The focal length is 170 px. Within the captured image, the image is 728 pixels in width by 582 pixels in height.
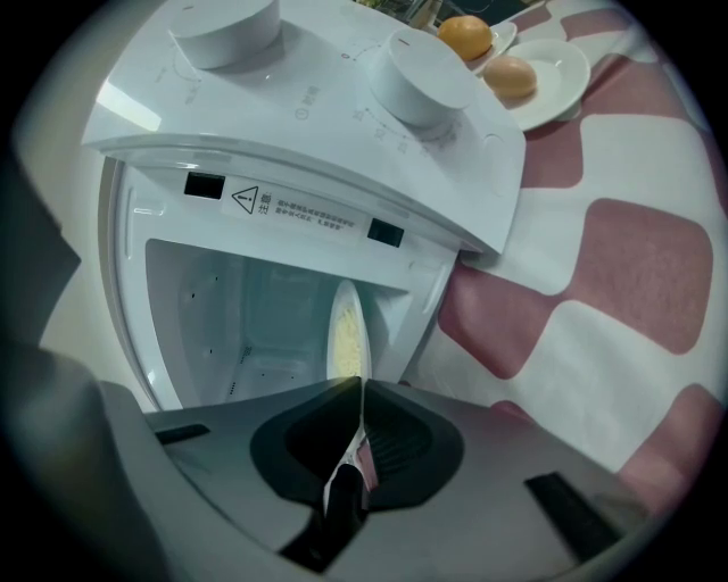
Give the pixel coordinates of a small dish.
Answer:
[547, 74]

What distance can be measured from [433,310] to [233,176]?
162 millimetres

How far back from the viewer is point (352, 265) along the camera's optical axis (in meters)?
0.100

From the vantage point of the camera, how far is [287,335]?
37.0 cm

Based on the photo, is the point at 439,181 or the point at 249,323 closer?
the point at 439,181

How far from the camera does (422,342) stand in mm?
161

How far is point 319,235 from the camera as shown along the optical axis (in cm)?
8.8

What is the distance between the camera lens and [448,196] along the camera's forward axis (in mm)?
68

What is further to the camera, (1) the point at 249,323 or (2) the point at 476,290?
(1) the point at 249,323

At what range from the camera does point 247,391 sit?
0.261 m

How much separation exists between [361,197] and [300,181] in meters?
0.028

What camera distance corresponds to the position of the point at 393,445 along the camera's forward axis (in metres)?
0.071

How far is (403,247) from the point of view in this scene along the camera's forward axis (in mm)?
108

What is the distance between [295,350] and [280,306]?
0.124 meters

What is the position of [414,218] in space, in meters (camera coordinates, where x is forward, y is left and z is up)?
(0.084, -0.027, 0.037)

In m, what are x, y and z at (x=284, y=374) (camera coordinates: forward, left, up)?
(0.342, 0.175, -0.190)

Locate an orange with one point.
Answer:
(466, 34)

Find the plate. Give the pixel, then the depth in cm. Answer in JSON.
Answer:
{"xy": [345, 333], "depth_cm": 15.2}

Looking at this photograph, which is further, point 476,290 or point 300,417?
point 476,290
